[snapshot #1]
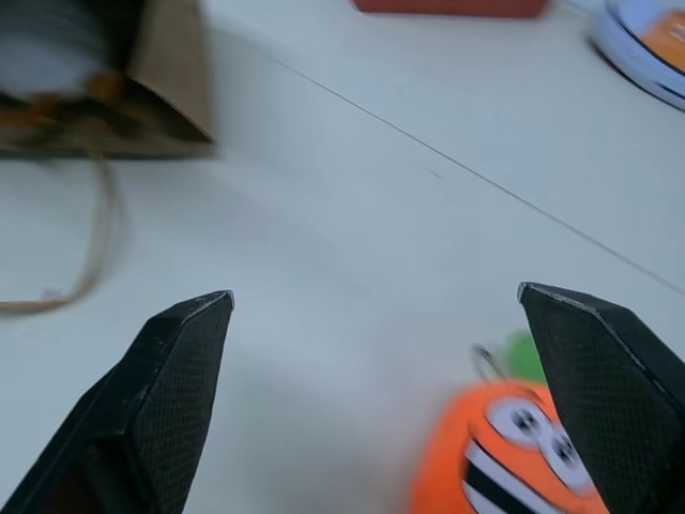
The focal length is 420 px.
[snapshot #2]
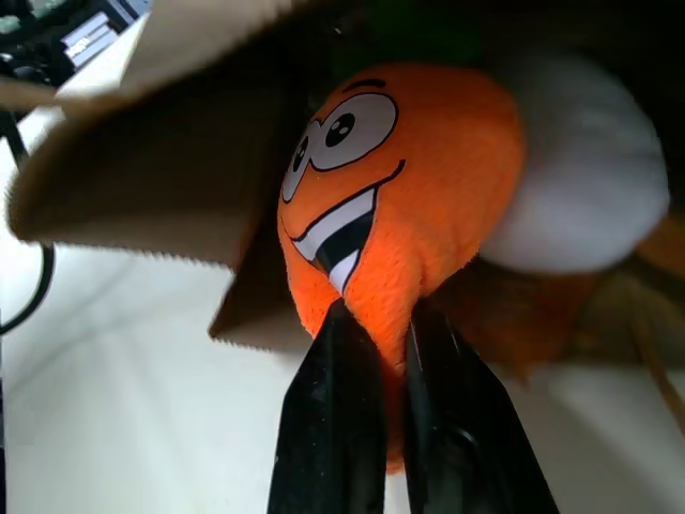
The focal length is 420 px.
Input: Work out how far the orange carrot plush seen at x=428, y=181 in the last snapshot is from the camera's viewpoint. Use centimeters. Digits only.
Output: 7.8
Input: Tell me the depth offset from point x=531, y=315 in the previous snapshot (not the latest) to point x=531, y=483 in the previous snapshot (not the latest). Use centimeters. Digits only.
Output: 4.4
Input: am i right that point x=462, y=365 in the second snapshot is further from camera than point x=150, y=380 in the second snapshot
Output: no
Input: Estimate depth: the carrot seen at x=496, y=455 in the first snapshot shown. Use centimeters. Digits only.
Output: 14.7
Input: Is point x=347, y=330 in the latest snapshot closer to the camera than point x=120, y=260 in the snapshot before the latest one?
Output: yes
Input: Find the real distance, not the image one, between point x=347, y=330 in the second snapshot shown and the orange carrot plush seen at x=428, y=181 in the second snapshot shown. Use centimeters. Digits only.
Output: 3.1
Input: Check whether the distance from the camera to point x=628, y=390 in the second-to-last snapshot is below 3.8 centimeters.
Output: no
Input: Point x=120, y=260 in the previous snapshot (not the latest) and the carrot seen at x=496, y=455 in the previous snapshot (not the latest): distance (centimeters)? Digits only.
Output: 17.7
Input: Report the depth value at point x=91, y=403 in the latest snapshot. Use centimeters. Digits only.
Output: 20.2
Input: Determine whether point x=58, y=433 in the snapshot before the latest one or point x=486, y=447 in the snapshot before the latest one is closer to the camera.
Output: point x=58, y=433 in the snapshot before the latest one
